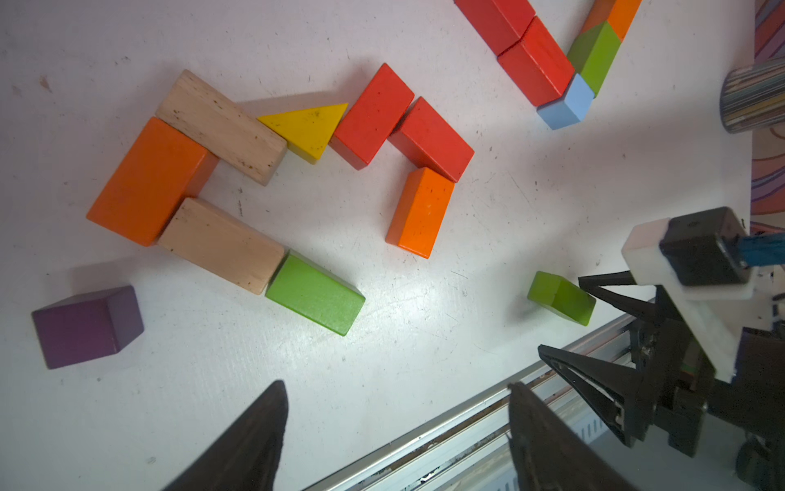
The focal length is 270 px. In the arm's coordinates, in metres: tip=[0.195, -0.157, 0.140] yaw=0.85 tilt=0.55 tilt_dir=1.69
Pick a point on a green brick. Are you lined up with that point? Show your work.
Green brick: pixel (316, 292)
Spot straight below the gripper: (337, 309)
Error right in the image ≈ -0.013 m
Error up in the image ≈ 0.012 m
Image right, in the arm's axes = (cos(yaw), sin(yaw)) = (cos(0.85), sin(0.85)) = (0.660, 0.751)
Image up, in the arm's axes = (-sin(yaw), cos(yaw)) = (-0.751, 0.660)
Move = error right * image right + error up * image up = -0.013 * (0.660, 0.751) + 0.012 * (-0.751, 0.660) = (-0.018, -0.002) m
New position = tip + move = (0.195, -0.157) + (-0.018, -0.002) = (0.177, -0.159) m
Distance to move = sqrt((-0.018)^2 + (-0.002)^2) = 0.018 m
Lined up (within 0.02 m)? 0.018 < 0.02, so yes
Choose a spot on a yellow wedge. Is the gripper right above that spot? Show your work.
Yellow wedge: pixel (308, 129)
Spot straight below the gripper: (337, 309)
Error right in the image ≈ -0.016 m
Error up in the image ≈ 0.109 m
Image right, in the arm's axes = (cos(yaw), sin(yaw)) = (cos(0.85), sin(0.85)) = (0.660, 0.751)
Image up, in the arm's axes = (-sin(yaw), cos(yaw)) = (-0.751, 0.660)
Move = error right * image right + error up * image up = -0.016 * (0.660, 0.751) + 0.109 * (-0.751, 0.660) = (-0.092, 0.060) m
New position = tip + move = (0.195, -0.157) + (-0.092, 0.060) = (0.103, -0.097) m
Distance to move = sqrt((-0.092)^2 + 0.060^2) = 0.110 m
Lined up (within 0.02 m)? 0.110 >= 0.02, so no
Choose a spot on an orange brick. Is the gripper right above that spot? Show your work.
Orange brick: pixel (420, 212)
Spot straight below the gripper: (337, 309)
Error right in the image ≈ 0.062 m
Error up in the image ≈ 0.063 m
Image right, in the arm's axes = (cos(yaw), sin(yaw)) = (cos(0.85), sin(0.85)) = (0.660, 0.751)
Image up, in the arm's axes = (-sin(yaw), cos(yaw)) = (-0.751, 0.660)
Move = error right * image right + error up * image up = 0.062 * (0.660, 0.751) + 0.063 * (-0.751, 0.660) = (-0.006, 0.088) m
New position = tip + move = (0.195, -0.157) + (-0.006, 0.088) = (0.189, -0.069) m
Distance to move = sqrt((-0.006)^2 + 0.088^2) = 0.088 m
Lined up (within 0.02 m)? 0.088 >= 0.02, so no
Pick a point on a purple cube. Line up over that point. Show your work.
Purple cube: pixel (84, 325)
Spot straight below the gripper: (337, 309)
Error right in the image ≈ -0.129 m
Error up in the image ≈ 0.006 m (measured in the arm's xy plane; from this camera angle, the point appears below the landing spot)
Image right, in the arm's axes = (cos(yaw), sin(yaw)) = (cos(0.85), sin(0.85)) = (0.660, 0.751)
Image up, in the arm's axes = (-sin(yaw), cos(yaw)) = (-0.751, 0.660)
Move = error right * image right + error up * image up = -0.129 * (0.660, 0.751) + 0.006 * (-0.751, 0.660) = (-0.090, -0.093) m
New position = tip + move = (0.195, -0.157) + (-0.090, -0.093) = (0.105, -0.250) m
Distance to move = sqrt((-0.090)^2 + (-0.093)^2) = 0.129 m
Lined up before moving (within 0.02 m)? 0.129 >= 0.02, so no
